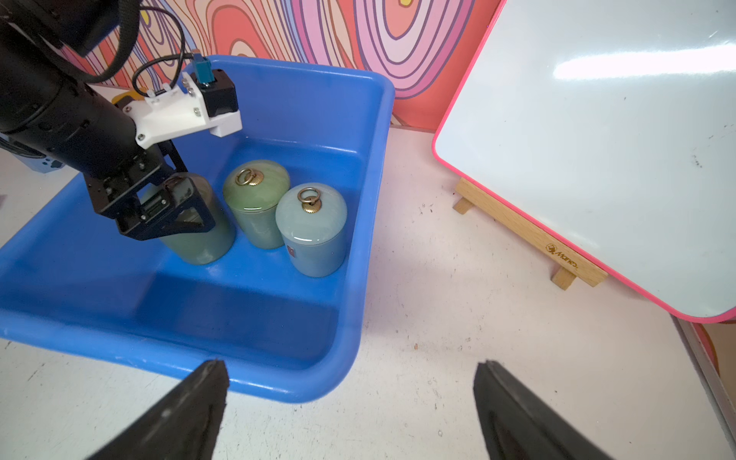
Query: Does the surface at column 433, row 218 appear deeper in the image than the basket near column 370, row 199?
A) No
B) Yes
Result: B)
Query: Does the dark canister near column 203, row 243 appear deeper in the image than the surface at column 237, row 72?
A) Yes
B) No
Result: B)
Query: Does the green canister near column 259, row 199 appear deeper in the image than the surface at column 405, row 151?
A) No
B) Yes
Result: A)
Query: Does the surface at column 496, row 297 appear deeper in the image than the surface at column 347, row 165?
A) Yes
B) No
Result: B)
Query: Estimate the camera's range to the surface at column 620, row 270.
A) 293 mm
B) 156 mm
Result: A)
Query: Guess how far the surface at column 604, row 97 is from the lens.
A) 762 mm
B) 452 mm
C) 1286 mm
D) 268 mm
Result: D)
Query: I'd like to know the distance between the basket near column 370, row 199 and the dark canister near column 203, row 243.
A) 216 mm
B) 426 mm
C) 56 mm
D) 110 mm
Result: A)
